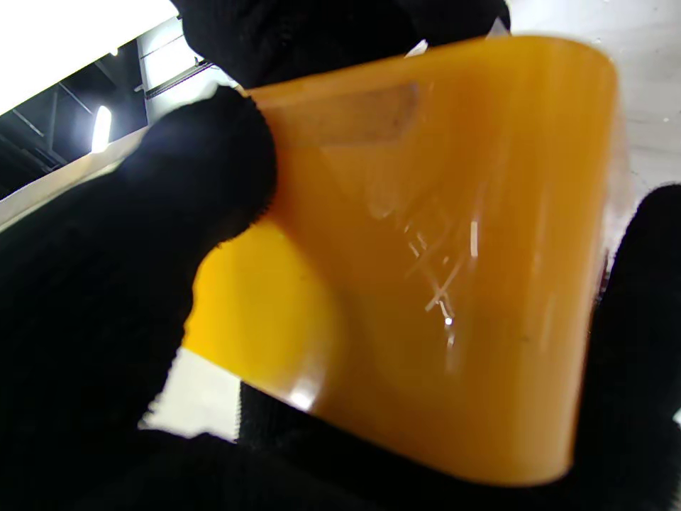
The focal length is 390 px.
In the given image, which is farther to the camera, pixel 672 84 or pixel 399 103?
pixel 672 84

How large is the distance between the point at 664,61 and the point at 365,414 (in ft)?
0.771

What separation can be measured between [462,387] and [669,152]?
239 millimetres

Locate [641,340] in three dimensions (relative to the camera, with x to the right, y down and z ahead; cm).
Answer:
(5.9, 1.7, 7.1)

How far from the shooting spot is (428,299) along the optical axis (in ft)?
0.214

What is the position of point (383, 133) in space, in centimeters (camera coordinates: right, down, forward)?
(0.8, -2.2, 6.9)

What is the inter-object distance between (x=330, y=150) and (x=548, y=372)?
0.055 meters

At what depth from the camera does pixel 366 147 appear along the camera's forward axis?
7.1 cm

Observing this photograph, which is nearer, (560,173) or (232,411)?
(560,173)

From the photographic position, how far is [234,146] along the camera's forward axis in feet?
0.240

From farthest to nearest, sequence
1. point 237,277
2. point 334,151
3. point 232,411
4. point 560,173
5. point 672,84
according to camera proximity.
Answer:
point 232,411
point 672,84
point 237,277
point 334,151
point 560,173

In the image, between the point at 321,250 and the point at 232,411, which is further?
the point at 232,411

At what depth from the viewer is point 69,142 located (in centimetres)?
286.6

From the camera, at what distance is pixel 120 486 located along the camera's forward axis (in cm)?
5.0

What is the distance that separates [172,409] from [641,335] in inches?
23.00

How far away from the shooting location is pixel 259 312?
9.4 centimetres

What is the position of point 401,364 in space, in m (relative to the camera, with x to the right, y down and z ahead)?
(0.011, 0.020, 0.070)

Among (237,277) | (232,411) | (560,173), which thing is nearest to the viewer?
(560,173)

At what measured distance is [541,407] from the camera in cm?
5.9

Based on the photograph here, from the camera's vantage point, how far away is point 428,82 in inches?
2.48

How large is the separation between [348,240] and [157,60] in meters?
4.548

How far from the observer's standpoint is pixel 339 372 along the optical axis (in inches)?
3.14
